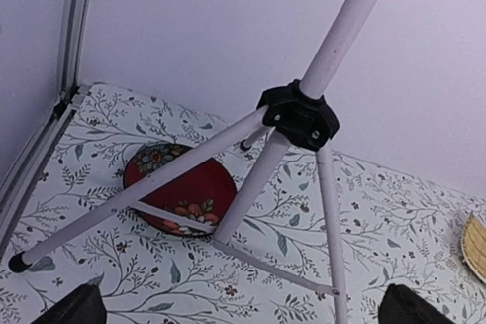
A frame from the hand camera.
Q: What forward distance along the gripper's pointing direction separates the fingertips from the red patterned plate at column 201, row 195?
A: 31.7cm
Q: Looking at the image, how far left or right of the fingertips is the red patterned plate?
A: Left: 5.6cm
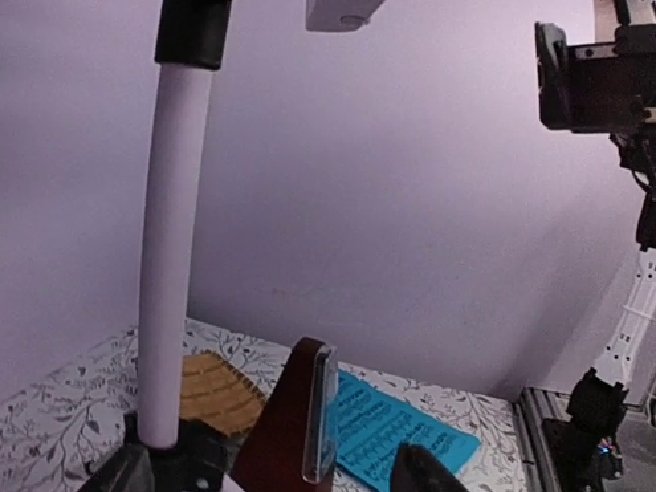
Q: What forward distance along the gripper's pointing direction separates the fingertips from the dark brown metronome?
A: 22.1cm
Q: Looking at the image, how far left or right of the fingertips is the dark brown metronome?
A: Right: 1.7cm
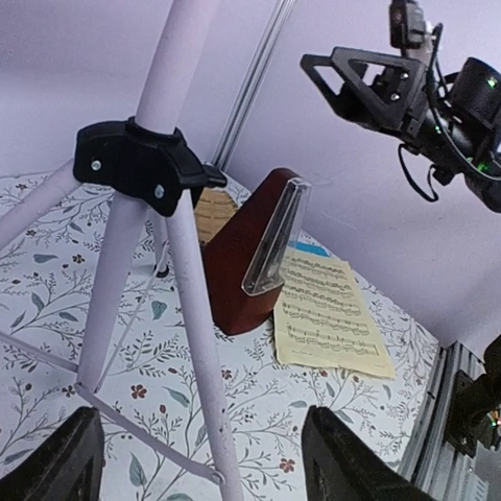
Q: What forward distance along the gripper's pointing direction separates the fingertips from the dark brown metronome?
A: 29.6cm
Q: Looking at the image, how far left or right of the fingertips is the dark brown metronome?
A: Right: 4.8cm
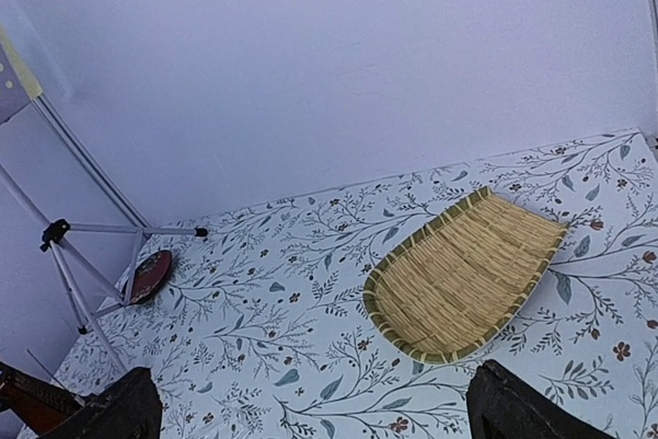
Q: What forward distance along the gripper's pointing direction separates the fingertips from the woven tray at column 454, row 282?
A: 23.5cm
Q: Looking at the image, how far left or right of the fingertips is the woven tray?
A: Right: 15.5cm
